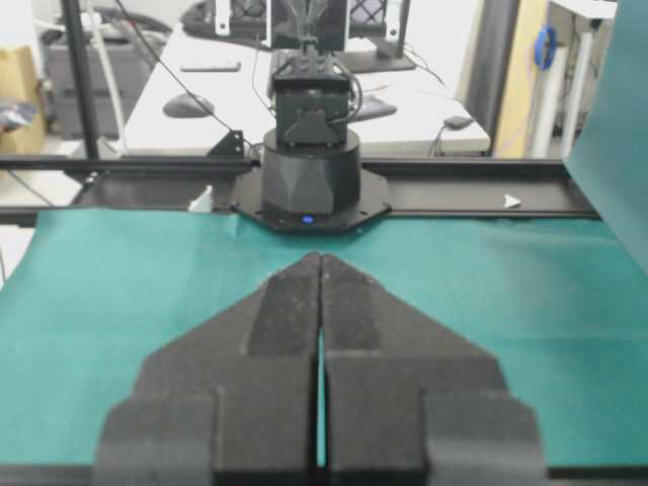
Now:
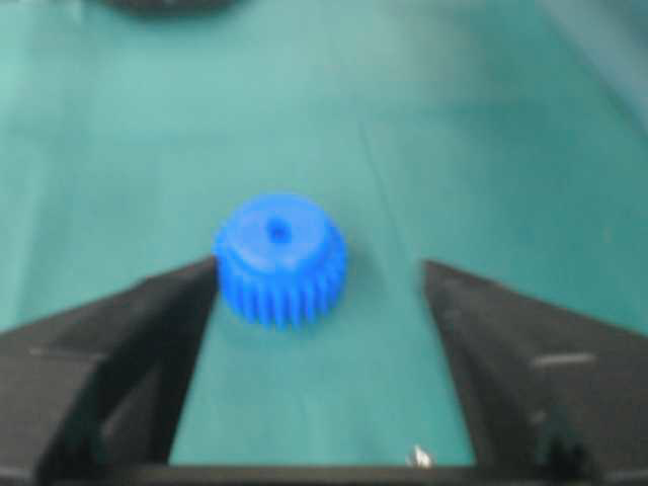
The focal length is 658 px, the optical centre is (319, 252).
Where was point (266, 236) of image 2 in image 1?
hidden
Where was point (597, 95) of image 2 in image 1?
out of view
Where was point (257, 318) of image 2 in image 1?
out of view
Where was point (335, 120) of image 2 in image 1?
hidden
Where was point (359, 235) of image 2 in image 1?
hidden
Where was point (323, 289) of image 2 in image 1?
out of view
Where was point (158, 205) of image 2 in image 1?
hidden
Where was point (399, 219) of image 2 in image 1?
hidden
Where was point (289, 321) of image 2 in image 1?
out of view
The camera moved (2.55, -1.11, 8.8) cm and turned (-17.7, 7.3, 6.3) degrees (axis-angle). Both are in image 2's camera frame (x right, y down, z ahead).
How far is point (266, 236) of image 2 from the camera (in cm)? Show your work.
In image 1: hidden, so can't triangulate
Estimated depth ≈ 38.6 cm
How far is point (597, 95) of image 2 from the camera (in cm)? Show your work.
In image 1: out of view, so can't triangulate
Estimated depth ≈ 56.7 cm
